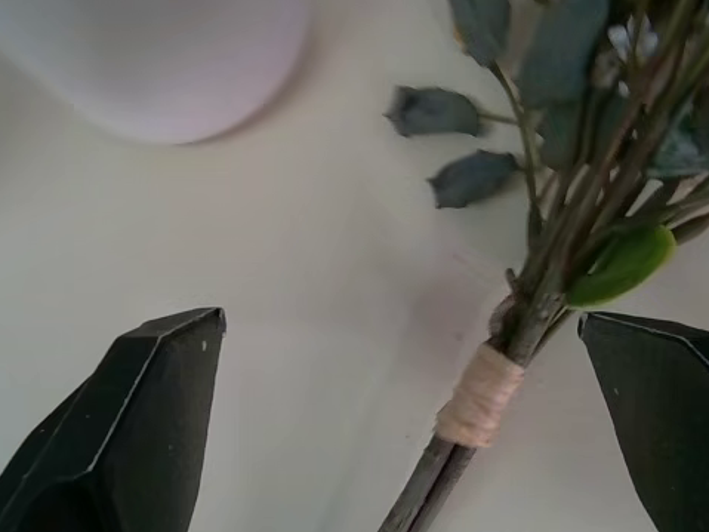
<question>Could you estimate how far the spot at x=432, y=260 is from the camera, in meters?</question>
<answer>0.180</answer>
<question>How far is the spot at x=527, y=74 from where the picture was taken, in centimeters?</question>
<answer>14.8</answer>
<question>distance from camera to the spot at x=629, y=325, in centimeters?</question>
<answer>9.0</answer>
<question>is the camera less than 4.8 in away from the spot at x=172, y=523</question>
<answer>Yes.</answer>
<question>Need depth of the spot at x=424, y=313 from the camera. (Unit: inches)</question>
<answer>7.0</answer>
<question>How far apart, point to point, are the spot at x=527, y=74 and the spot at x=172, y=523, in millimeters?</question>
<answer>129</answer>
